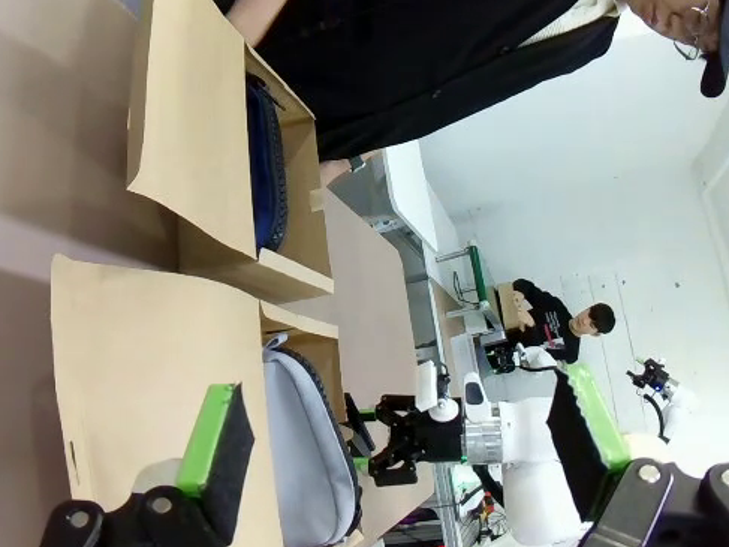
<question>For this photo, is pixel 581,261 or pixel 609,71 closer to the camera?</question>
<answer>pixel 609,71</answer>
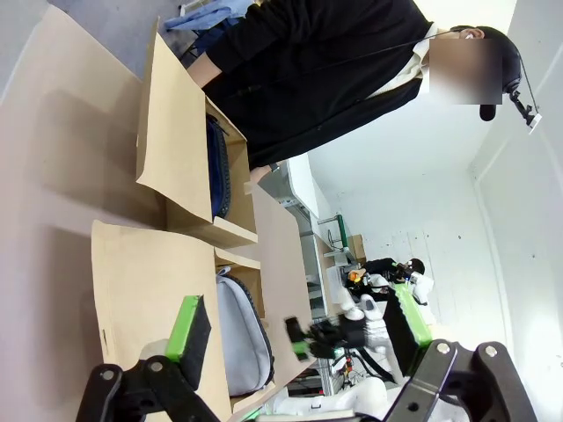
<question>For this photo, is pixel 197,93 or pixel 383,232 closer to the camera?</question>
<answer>pixel 197,93</answer>
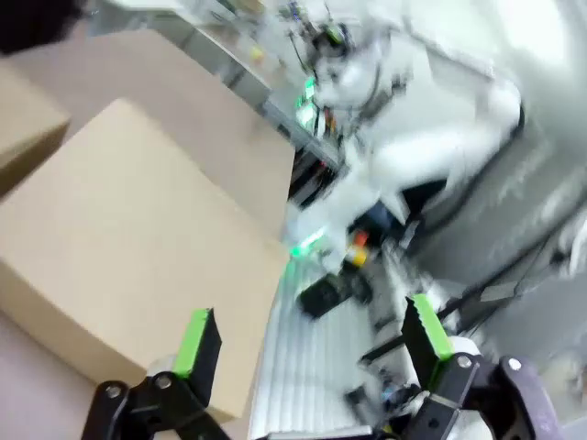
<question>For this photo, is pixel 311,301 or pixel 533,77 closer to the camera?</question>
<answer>pixel 311,301</answer>
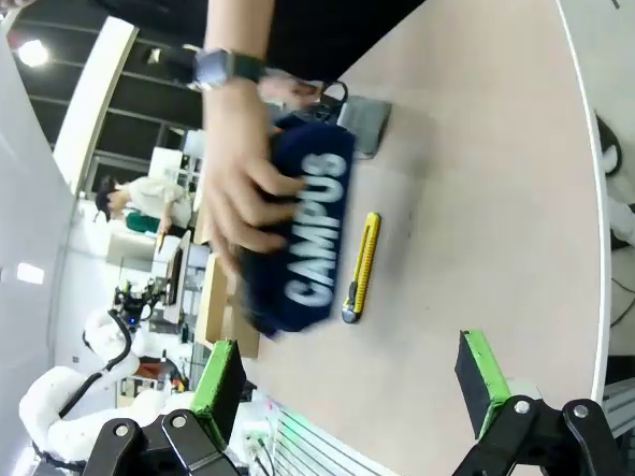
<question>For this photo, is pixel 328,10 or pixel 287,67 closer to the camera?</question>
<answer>pixel 328,10</answer>
